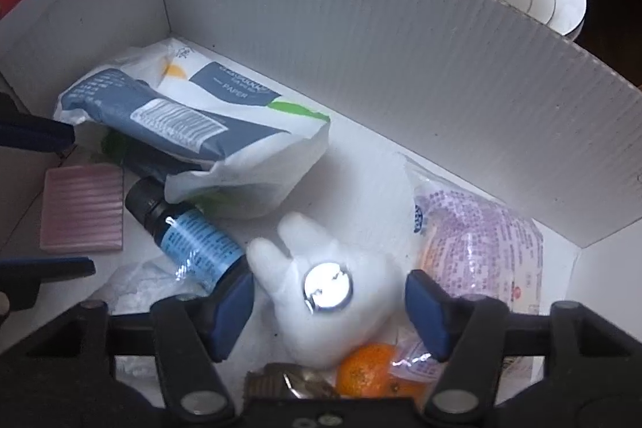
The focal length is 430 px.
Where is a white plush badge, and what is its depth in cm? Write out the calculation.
Pixel: (333, 294)
Edges: (276, 316), (365, 250)
Apparent span = √((365 - 276)² + (316 - 250)²) = 111 px
Physical span ≈ 3.7 cm
Distance = focal length × physical span / apparent span = 430 × 3.7 / 111 = 14.3 cm
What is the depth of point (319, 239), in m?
0.150
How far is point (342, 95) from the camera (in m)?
0.214
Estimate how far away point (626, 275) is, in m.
0.156
